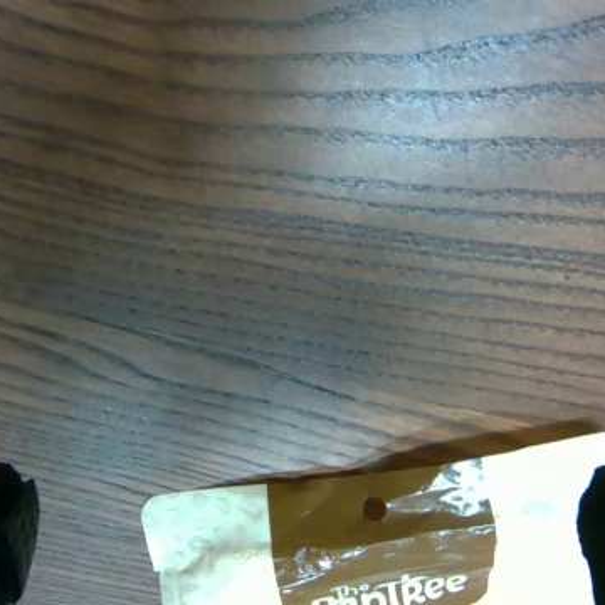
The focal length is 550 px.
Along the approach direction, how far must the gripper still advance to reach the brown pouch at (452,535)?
2.0 inches
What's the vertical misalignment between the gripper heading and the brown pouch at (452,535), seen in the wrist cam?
2.7 inches down
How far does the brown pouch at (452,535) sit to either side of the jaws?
2.1 inches to the right
